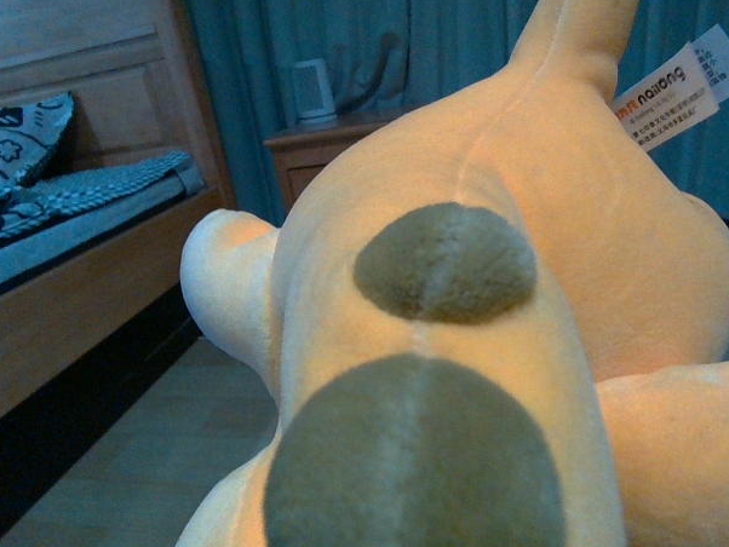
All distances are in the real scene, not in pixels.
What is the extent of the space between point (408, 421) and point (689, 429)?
6.1 centimetres

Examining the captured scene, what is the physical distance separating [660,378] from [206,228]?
0.426ft

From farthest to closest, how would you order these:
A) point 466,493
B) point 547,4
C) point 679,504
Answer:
point 547,4, point 679,504, point 466,493

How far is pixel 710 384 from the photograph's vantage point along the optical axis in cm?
8.6

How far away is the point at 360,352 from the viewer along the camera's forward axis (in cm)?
5.8

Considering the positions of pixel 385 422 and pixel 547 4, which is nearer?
pixel 385 422

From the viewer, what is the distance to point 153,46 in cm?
119.5

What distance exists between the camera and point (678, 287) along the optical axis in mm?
107

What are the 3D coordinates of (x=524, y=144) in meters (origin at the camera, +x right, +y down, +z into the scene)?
(0.037, -0.029, 0.110)

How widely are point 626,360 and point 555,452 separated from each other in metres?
0.06

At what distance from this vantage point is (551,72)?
0.421ft

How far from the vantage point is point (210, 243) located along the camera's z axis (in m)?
0.15

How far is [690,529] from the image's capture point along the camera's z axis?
3.05 inches

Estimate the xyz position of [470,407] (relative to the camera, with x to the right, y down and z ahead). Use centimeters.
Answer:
(1.2, 1.5, 5.3)

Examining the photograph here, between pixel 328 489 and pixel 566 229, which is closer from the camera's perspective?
pixel 328 489

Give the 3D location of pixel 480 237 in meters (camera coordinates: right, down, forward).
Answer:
(0.014, -0.004, 0.057)

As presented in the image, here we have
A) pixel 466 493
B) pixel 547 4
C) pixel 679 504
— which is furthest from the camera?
pixel 547 4

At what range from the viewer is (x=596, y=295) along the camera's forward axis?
10.1 centimetres

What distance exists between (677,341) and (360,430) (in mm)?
87

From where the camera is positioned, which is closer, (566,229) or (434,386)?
(434,386)

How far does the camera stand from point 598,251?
103 mm

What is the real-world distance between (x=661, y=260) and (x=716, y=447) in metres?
0.04

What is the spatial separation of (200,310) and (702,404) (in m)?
0.12
